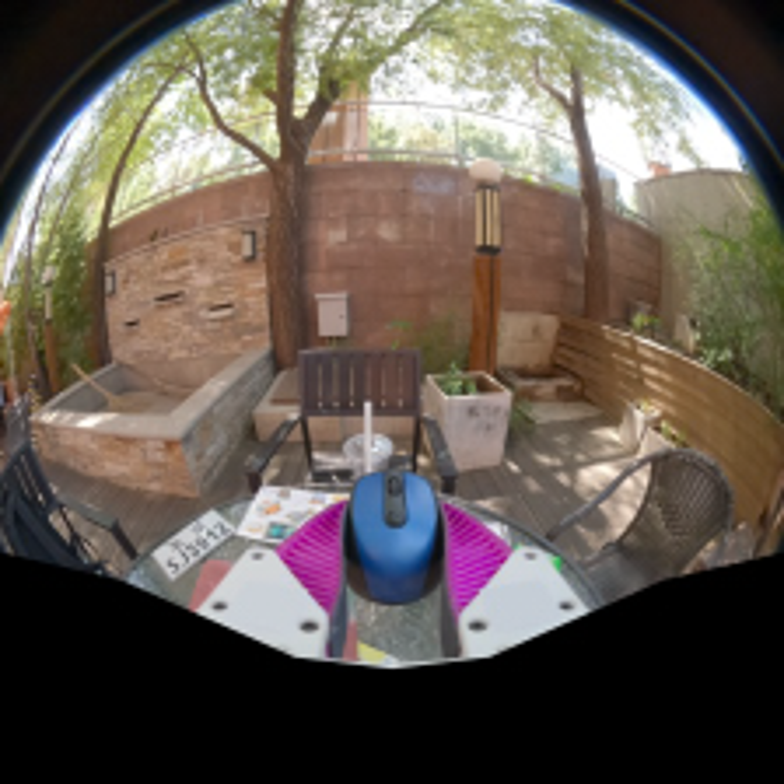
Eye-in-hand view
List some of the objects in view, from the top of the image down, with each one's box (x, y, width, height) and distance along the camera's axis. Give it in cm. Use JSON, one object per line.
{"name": "wooden lamp post", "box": [469, 158, 35, 216], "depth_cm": 168.6}
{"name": "gray utility box", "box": [315, 294, 35, 42], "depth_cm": 306.6}
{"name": "dark wooden armchair", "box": [245, 350, 213, 144], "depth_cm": 117.1}
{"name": "white planter box", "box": [424, 371, 87, 101], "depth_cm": 172.2}
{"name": "white number card", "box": [154, 511, 80, 70], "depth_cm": 44.4}

